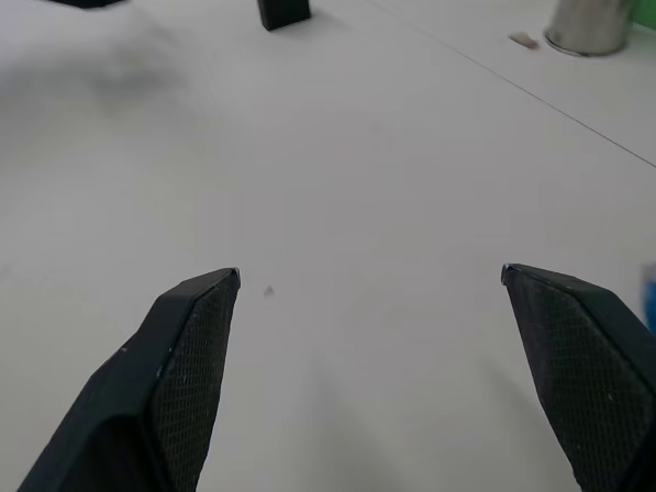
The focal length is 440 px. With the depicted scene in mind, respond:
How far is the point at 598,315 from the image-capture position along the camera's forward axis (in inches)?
2.74

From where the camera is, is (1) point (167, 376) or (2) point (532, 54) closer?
(1) point (167, 376)

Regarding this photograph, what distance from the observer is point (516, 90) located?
0.309m

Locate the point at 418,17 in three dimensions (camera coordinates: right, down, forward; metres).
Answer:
(0.080, -0.204, 0.381)

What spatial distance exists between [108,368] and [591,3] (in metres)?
0.371

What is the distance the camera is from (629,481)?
0.061 meters

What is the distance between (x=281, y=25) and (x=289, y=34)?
0.046ft

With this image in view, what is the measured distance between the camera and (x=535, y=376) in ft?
0.288

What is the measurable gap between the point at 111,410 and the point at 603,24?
1.253 feet

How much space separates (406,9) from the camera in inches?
15.41

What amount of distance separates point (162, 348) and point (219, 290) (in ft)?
0.086

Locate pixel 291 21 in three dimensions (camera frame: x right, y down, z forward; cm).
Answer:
(-3.3, -20.5, 39.1)

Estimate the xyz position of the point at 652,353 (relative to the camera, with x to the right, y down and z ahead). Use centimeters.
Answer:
(4.7, 1.5, 6.2)

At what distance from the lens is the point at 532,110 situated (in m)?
0.295

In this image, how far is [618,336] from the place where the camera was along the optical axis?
0.065 meters

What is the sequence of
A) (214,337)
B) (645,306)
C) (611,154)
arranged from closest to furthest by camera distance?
(214,337)
(645,306)
(611,154)

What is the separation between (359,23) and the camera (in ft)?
1.255

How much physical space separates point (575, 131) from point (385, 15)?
20.3 cm

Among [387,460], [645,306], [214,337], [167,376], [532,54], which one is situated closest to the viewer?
[167,376]

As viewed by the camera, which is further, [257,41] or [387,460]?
[257,41]

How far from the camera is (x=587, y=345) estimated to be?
0.069 m

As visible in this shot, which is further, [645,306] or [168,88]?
[168,88]
